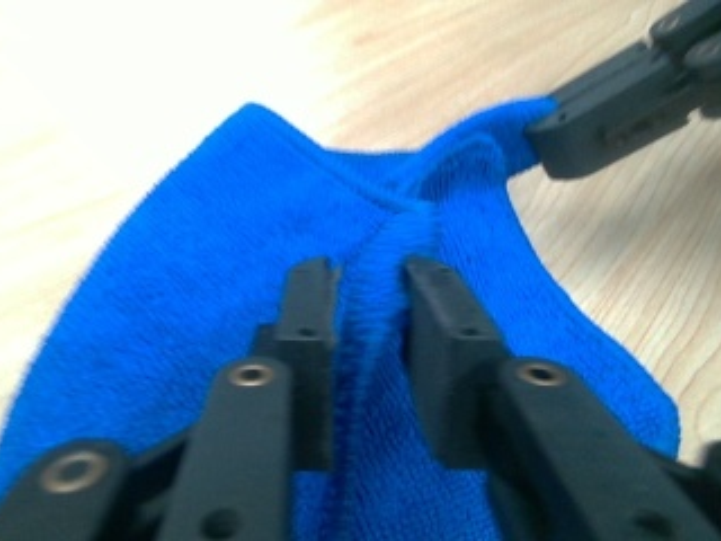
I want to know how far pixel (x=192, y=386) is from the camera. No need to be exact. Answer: It's roughly 0.09 meters from the lens.
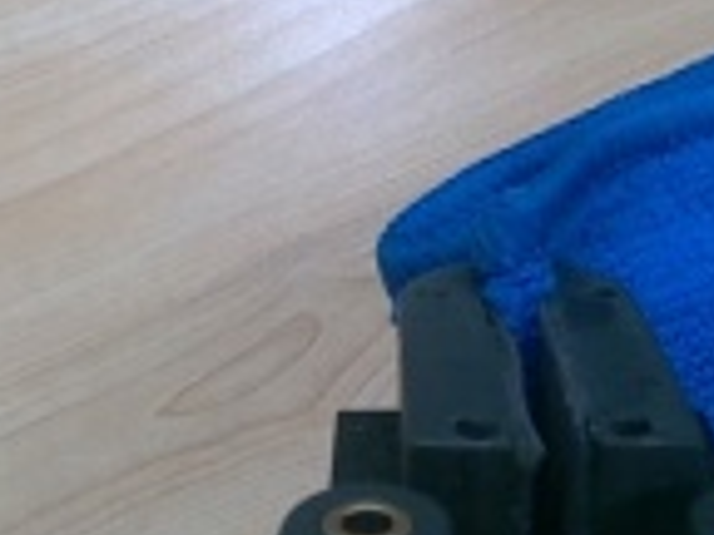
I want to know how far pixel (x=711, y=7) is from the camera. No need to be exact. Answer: It's roughly 0.29 meters from the lens.
